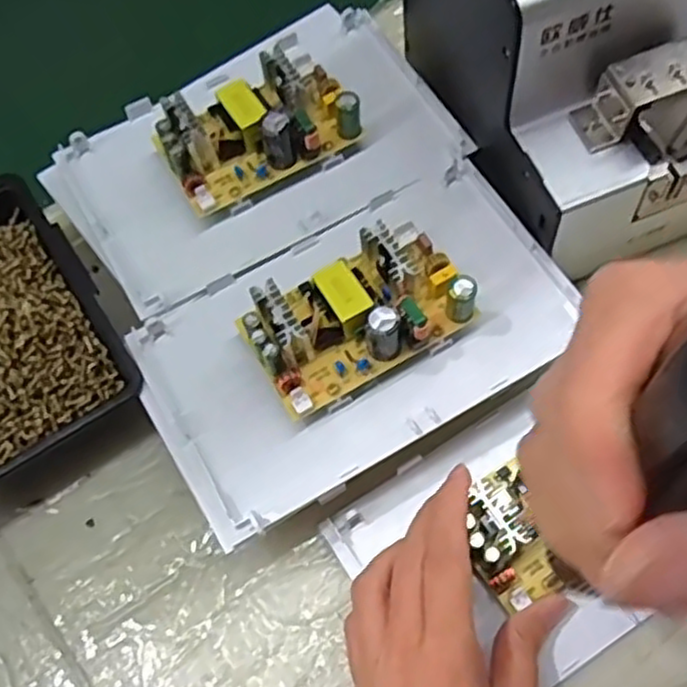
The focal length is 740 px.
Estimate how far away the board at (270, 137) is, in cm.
38.7
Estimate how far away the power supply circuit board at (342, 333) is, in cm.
33.9
